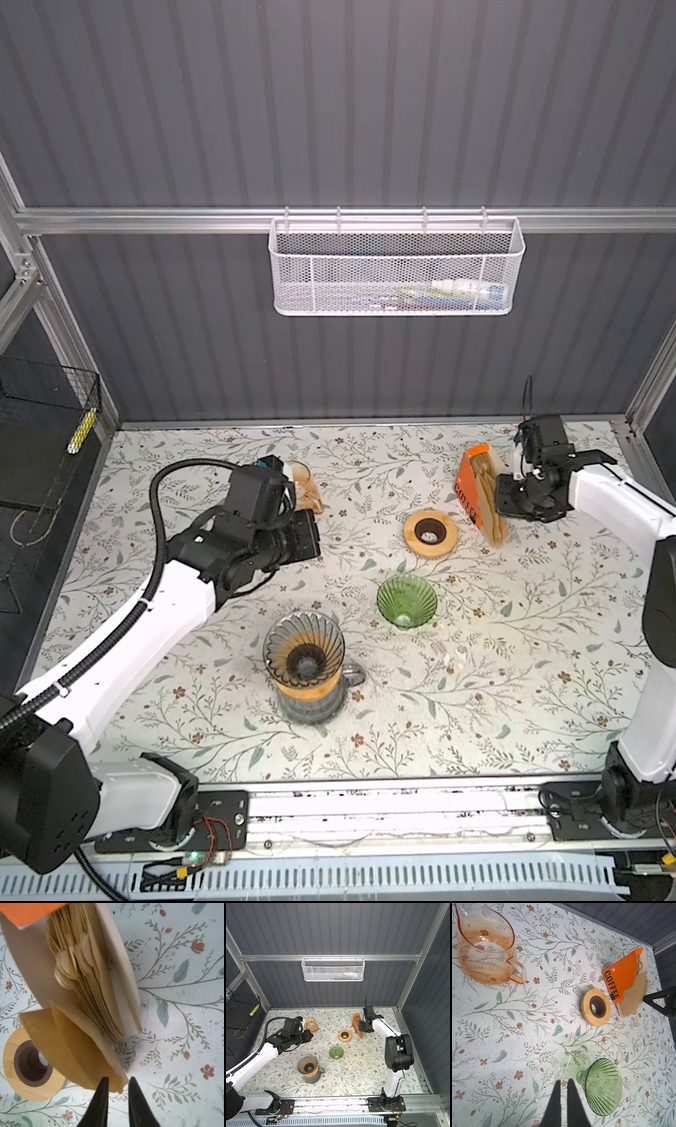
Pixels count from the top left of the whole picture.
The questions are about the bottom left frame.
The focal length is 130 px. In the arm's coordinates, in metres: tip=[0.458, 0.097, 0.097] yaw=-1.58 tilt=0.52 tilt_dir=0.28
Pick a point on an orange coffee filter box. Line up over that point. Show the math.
Orange coffee filter box: at (23, 914)
Where the gripper would land: (127, 1052)
Offset right in the image ≈ -0.050 m
Offset up in the image ≈ 0.104 m
Image right, in the arm's axes = (cos(yaw), sin(yaw)) = (cos(-1.58), sin(-1.58)) = (-0.009, -1.000)
Image up, in the arm's axes = (-sin(yaw), cos(yaw)) = (1.000, -0.009)
Move = offset right × image right + offset up × image up = -0.050 × (-0.009, -1.000) + 0.104 × (1.000, -0.009) = (0.104, 0.049) m
Target = tip + move = (0.458, 0.097) + (0.104, 0.049) = (0.562, 0.146) m
Length of the move = √(0.104² + 0.049²) = 0.115 m
Lined up before moving (within 0.02 m)? 0.115 ≥ 0.02, so no
